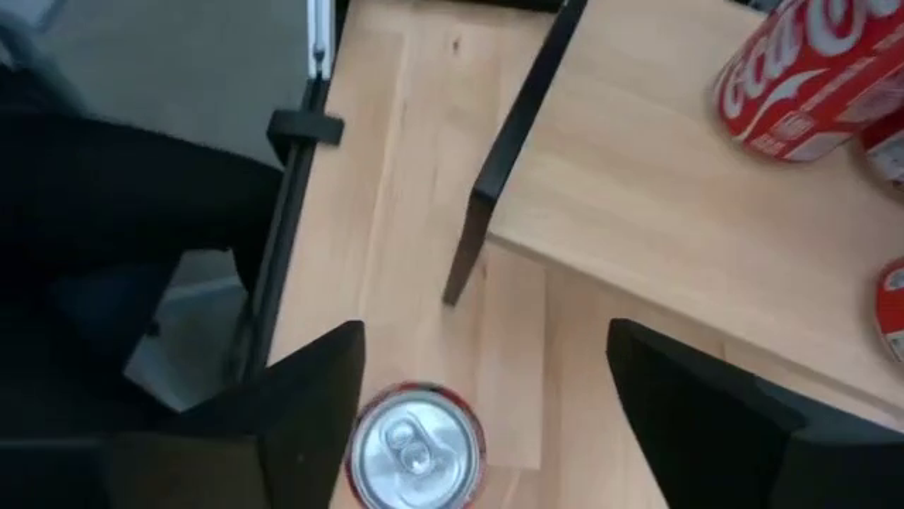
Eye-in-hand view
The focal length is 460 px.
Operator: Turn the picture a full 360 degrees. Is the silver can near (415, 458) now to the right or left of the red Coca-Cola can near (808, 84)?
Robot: left
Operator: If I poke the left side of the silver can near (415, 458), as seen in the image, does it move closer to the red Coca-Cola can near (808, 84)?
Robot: yes
